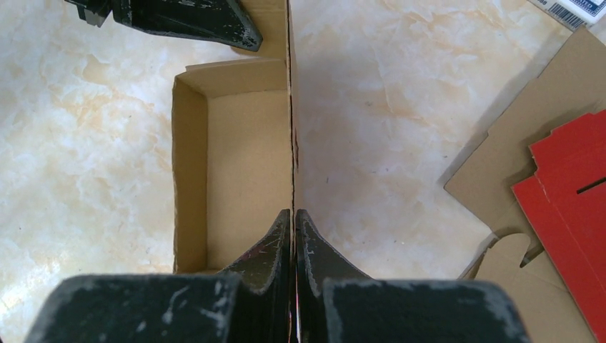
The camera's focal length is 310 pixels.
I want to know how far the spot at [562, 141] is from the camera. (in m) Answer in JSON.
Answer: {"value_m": 0.245}
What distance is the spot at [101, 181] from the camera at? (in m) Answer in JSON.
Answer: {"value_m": 0.320}
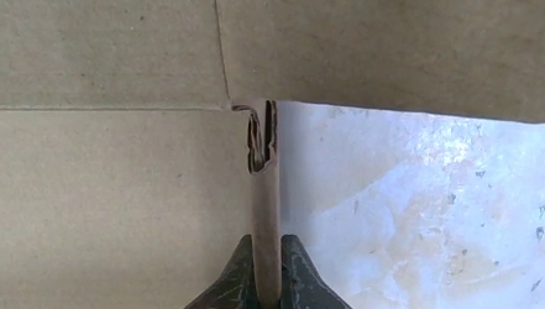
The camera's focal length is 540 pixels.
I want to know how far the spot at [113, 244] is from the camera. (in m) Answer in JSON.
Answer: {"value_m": 0.158}
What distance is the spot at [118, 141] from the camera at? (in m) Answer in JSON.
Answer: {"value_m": 0.148}
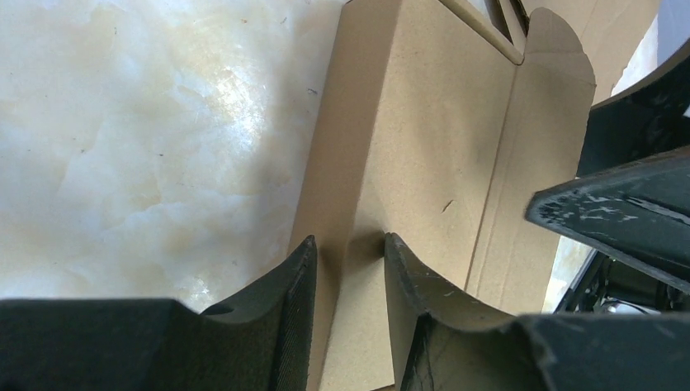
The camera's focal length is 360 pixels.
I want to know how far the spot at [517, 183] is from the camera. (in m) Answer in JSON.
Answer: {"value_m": 0.191}
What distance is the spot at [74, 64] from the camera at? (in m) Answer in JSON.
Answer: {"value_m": 0.120}
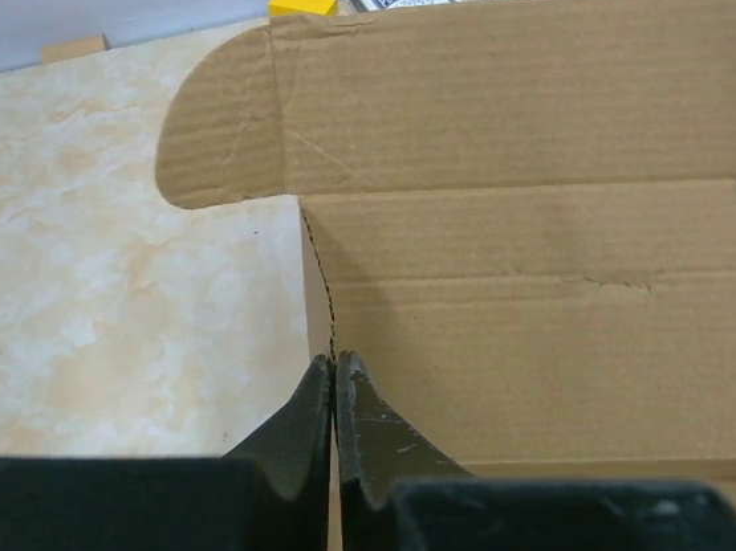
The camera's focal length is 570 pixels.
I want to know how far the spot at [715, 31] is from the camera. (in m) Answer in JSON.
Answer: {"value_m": 0.148}
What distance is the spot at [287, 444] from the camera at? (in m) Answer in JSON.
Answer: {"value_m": 0.087}
